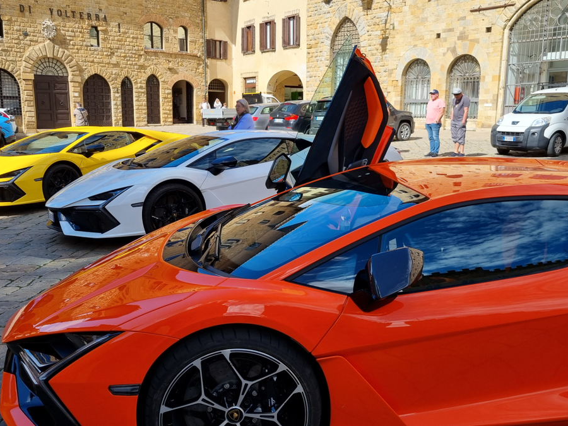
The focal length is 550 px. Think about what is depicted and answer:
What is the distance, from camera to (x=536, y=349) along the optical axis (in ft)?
6.97

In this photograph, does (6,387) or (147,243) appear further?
(147,243)

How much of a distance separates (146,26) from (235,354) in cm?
3742

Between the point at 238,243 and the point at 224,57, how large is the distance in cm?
3471

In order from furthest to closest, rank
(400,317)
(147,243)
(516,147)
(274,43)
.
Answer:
(274,43)
(516,147)
(147,243)
(400,317)

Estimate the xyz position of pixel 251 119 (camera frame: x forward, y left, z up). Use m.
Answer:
(9.53, 0.56, 1.62)

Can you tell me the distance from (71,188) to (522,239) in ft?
17.7

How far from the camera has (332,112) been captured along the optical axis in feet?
13.2

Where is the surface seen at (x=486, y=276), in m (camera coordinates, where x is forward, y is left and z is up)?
(2.22, -0.82, -0.26)

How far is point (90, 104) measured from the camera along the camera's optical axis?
30397 mm

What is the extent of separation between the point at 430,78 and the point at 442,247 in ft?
78.2

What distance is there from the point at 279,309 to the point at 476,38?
76.5ft

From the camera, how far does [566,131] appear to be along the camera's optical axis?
13.7 meters

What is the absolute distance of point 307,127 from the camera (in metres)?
4.90

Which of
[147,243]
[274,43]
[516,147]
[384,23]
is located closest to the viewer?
[147,243]

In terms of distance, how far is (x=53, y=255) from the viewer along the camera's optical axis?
5932 mm

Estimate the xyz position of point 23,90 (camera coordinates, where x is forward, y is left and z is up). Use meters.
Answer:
(28.28, 13.28, 6.25)

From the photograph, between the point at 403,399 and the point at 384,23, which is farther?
the point at 384,23

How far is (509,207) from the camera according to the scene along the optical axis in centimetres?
236

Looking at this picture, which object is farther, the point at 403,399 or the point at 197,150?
the point at 197,150

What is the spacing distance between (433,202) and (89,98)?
3090 cm

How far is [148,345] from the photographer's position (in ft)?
6.90

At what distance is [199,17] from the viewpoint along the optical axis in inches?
1339
